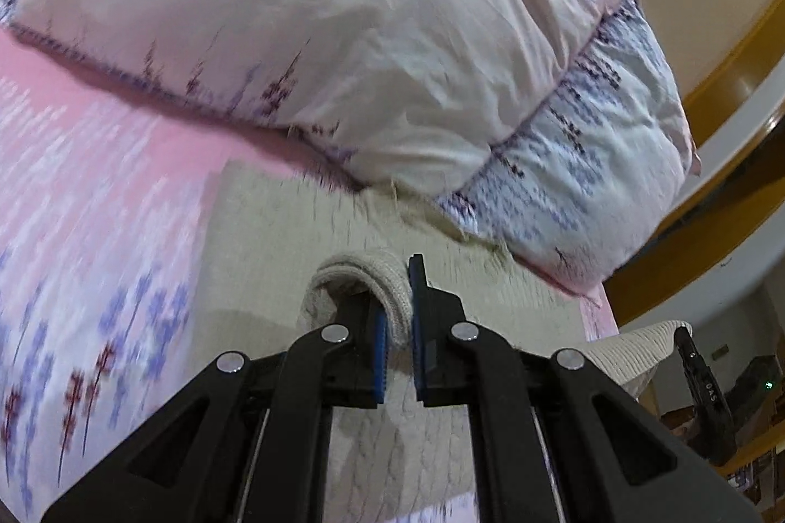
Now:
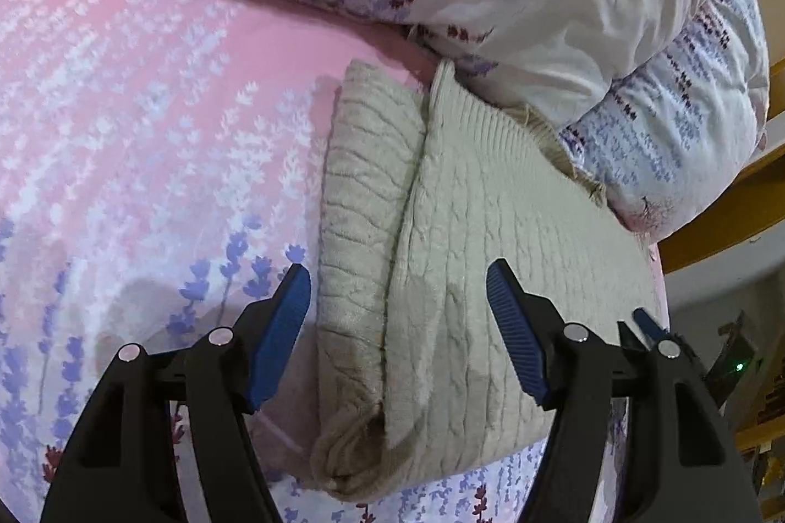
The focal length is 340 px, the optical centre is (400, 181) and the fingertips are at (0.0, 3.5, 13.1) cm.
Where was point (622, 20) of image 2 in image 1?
[462, 92]
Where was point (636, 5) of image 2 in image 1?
[472, 75]
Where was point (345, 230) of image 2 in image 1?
[217, 278]
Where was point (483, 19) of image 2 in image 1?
[328, 117]
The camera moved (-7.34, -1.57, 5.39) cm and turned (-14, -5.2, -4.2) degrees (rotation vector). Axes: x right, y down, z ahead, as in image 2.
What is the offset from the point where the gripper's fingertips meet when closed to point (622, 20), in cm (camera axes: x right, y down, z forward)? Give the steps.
In image 1: (462, 92)
Lens distortion: too large to triangulate
Estimated depth ≈ 17.7 cm
Right of the camera ≈ 15.3 cm
Down from the camera ≈ -11.1 cm
From the fingertips = (right, down, depth) - fingertips = (15.3, -11.1, 17.7) - (0.0, 3.5, 13.1) = (15.3, -14.6, 4.6) cm
Is that point where the fingertips would close? no
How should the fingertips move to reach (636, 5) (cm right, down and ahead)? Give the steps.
In image 1: (472, 75)
Lens distortion: too large to triangulate
Estimated depth ≈ 16.7 cm
Right of the camera ≈ 16.1 cm
Down from the camera ≈ -12.0 cm
From the fingertips = (right, down, depth) - fingertips = (16.1, -12.0, 16.7) - (0.0, 3.5, 13.1) = (16.1, -15.5, 3.6) cm
Is that point where the fingertips would close? no
